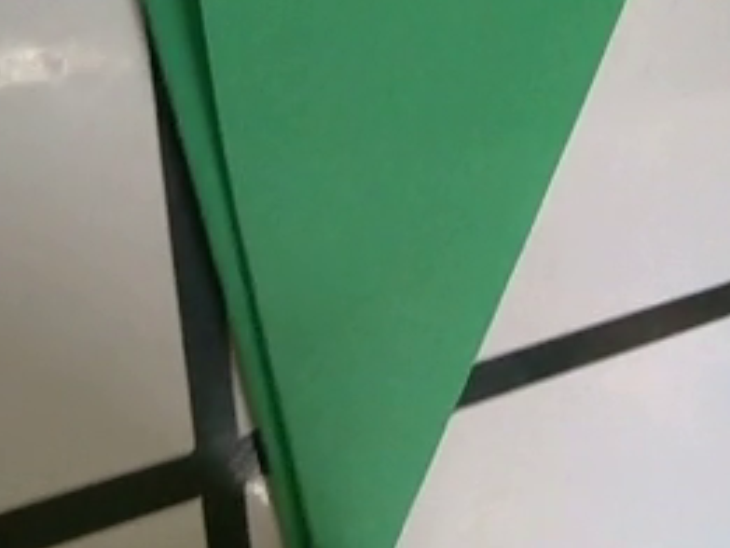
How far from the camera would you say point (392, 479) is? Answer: 9.6 cm.
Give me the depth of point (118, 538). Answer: 8.3 cm.
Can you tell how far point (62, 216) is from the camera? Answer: 7.7 cm.
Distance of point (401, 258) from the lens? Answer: 9.2 cm.
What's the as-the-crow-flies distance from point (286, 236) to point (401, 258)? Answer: 1.1 cm.
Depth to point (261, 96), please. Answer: 8.2 cm.
